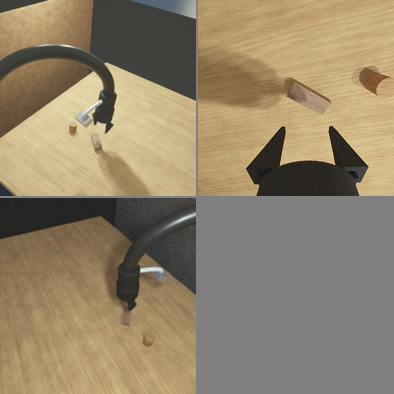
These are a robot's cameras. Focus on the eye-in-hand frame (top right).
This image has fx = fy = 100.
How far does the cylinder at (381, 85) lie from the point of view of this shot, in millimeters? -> 156 mm or so.
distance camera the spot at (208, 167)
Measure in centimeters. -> Approximately 35.4 cm.
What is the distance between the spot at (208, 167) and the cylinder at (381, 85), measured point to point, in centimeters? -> Around 50.8 cm.
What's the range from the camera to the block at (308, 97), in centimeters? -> 20.1 cm or so.
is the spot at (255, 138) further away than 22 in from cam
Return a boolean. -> False
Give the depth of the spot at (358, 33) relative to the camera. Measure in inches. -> 6.6 in or so.
